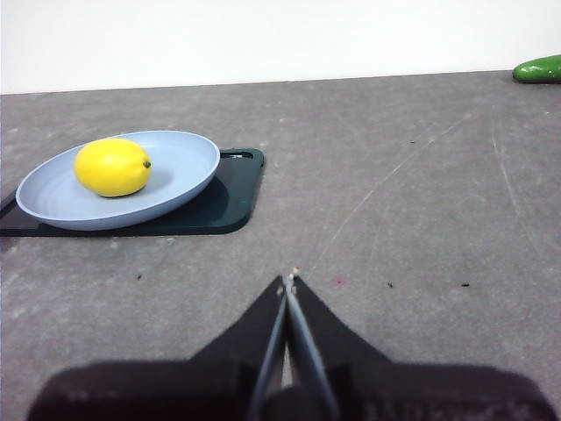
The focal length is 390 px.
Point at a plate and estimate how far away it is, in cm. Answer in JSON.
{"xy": [51, 195], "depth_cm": 40.8}
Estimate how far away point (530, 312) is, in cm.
26.3
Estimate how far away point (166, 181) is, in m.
0.43
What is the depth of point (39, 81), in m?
0.79
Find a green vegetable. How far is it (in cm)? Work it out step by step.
Position in the image: (540, 70)
Opposite edges: (536, 59), (536, 82)
Size in the image = 82 − 59 = 23 px
Physical size ≈ 3.6 cm
Distance = focal length × physical size ÷ size in the image = 390 × 3.6 ÷ 23 = 61.0 cm
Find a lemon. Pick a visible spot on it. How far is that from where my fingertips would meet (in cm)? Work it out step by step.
Where the fingertips would meet: at (290, 304), depth ≈ 12.3 cm
Lemon: at (111, 167), depth ≈ 37.6 cm
Forward = object depth − fingertip depth = 37.6 − 12.3 = 25.3 cm
Right of the fingertips ≈ -16.8 cm
Down from the fingertips ≈ -7.0 cm
Distance = √(forward² + right² + down²) = √(25.3² + (-16.8)² + (-7.0)²) = 31.2 cm
